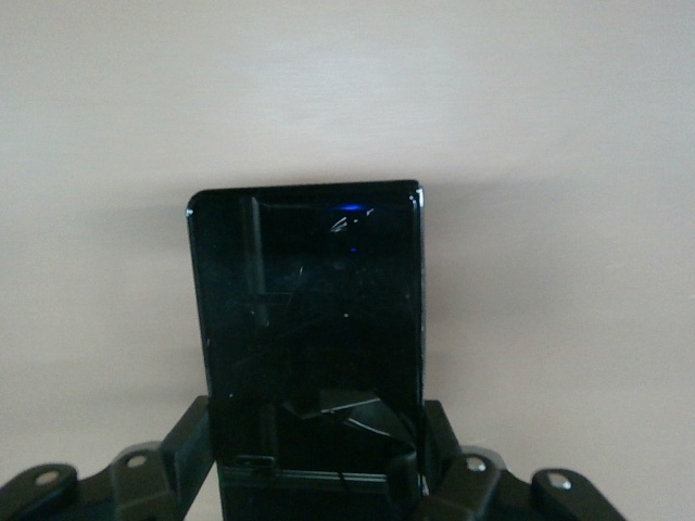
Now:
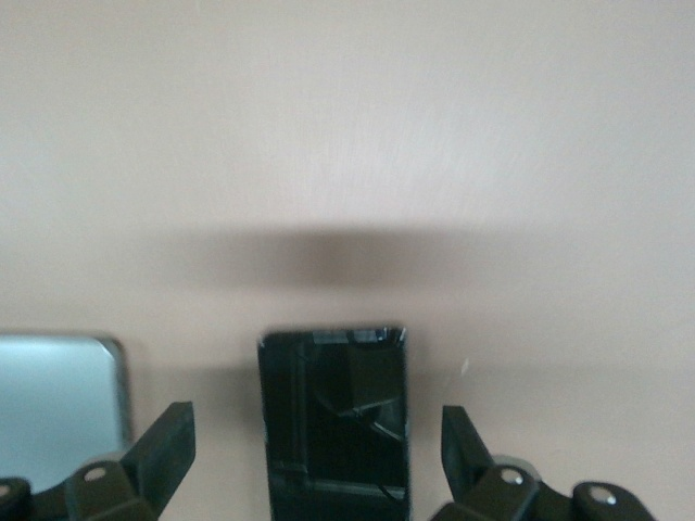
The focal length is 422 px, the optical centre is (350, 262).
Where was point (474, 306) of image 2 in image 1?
[273, 178]
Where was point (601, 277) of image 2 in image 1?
[411, 135]
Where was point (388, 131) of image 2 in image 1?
out of view
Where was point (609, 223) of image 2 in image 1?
[416, 70]
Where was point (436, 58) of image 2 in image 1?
out of view
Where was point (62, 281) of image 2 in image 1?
out of view
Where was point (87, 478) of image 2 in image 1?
on the gripper
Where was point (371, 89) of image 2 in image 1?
out of view
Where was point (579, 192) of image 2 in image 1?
[378, 34]
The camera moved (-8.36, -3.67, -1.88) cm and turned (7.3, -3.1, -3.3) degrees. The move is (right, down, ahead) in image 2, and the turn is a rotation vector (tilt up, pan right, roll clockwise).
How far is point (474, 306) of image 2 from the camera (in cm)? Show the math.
Match in image 1: (273, 178)
Lens distortion: small
Without the rotation = (273, 178) rotated by (-7.3, 3.1, 3.3) degrees = (301, 230)
Parallax in x = 301 − 474 = -173 px
Pixels from centre = 301 − 350 = -49 px
Depth = (focal length × move right − pixels from centre × move ahead) / parallax = (422 × (-8.36) − (-49) × (-1.88)) / (-173) = (-3527.92 − 92.12) / (-173) = -3620.04 / (-173) = 20.9 cm
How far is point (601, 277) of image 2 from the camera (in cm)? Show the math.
Match in image 1: (411, 135)
Lens distortion: small
Without the rotation = (411, 135) rotated by (-7.3, 3.1, 3.3) degrees = (438, 195)
Parallax in x = 438 − 601 = -163 px
Pixels from centre = 438 − 350 = 88 px
Depth = (focal length × move right − pixels from centre × move ahead) / parallax = (422 × (-8.36) − 88 × (-1.88)) / (-163) = (-3527.92 − (-165.44)) / (-163) = -3362.48 / (-163) = 20.6 cm
